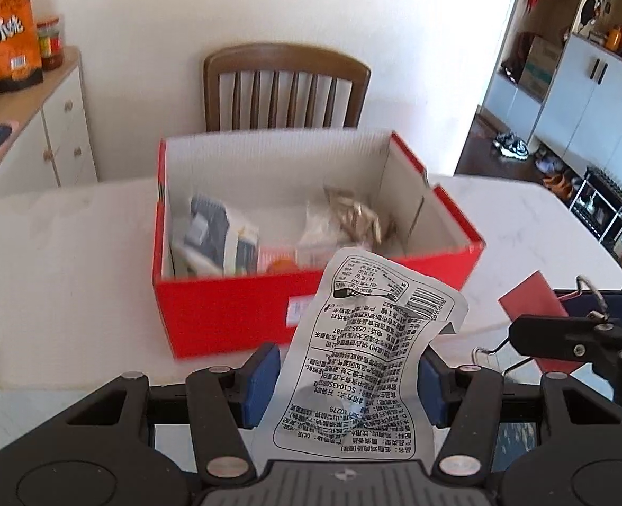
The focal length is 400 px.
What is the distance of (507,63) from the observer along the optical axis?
246.6 centimetres

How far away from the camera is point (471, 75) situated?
3.817ft

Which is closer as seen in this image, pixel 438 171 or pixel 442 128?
pixel 442 128

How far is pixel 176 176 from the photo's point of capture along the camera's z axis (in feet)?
1.397

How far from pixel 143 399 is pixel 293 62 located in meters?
1.048

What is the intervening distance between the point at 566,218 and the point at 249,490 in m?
0.702

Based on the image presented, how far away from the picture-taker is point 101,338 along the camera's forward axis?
0.337 meters

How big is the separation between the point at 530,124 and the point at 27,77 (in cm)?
281.4

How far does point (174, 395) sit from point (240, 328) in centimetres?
22.5

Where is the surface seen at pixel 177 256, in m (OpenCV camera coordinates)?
(-0.120, 0.003, 0.343)

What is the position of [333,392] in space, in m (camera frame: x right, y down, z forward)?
(0.007, 0.050, 0.135)

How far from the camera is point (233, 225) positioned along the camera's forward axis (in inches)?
16.63

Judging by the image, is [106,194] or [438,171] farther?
[438,171]

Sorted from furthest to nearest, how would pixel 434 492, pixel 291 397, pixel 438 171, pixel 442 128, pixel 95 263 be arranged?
1. pixel 438 171
2. pixel 442 128
3. pixel 95 263
4. pixel 291 397
5. pixel 434 492

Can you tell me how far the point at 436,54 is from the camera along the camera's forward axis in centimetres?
109.2

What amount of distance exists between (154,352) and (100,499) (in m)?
0.311

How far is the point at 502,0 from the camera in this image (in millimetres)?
969

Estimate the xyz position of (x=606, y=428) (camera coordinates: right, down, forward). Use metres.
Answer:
(0.058, 0.035, 0.057)

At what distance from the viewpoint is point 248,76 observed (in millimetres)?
1005

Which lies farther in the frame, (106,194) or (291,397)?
(106,194)

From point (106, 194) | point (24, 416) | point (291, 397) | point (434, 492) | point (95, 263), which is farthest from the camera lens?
point (106, 194)

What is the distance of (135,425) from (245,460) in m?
0.028

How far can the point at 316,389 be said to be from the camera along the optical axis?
5.38 inches
